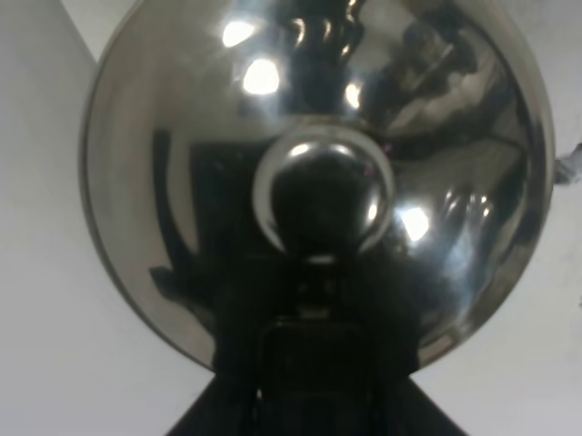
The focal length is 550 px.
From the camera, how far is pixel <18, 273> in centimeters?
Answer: ~30.7 cm
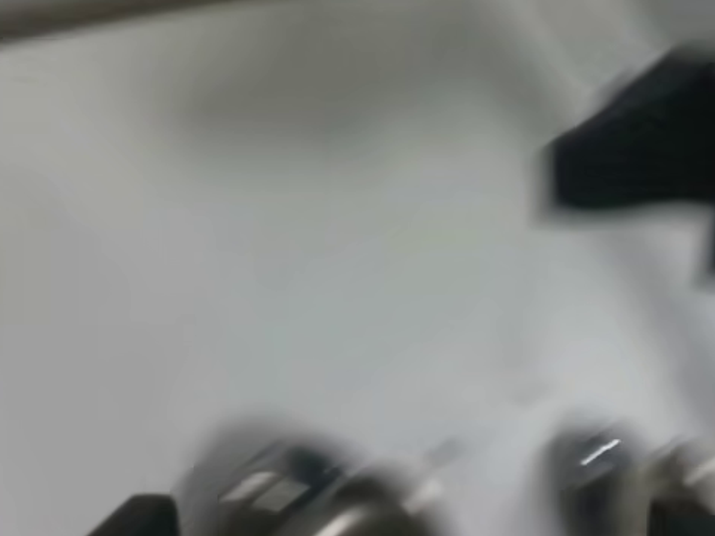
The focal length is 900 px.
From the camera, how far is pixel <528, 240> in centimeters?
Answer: ~51.8 cm
